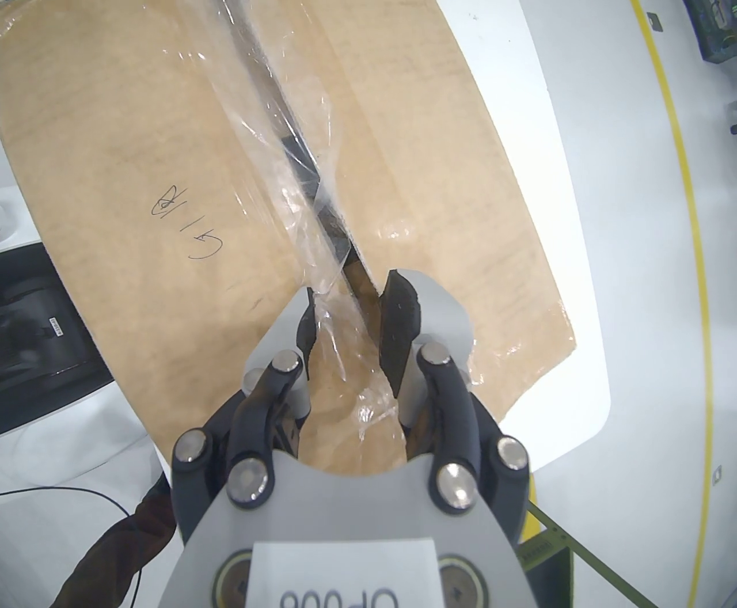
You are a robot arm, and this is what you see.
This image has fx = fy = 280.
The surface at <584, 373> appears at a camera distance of 386 millimetres.
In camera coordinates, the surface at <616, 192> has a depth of 1182 millimetres.
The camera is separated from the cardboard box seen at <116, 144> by 120 millimetres.
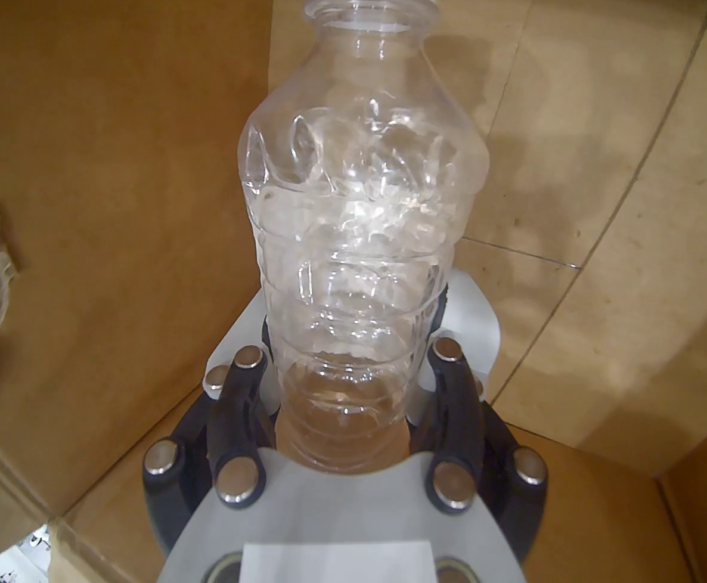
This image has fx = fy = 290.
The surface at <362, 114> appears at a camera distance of 66 millimetres.
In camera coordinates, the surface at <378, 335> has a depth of 87 millimetres.
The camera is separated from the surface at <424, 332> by 92 millimetres.
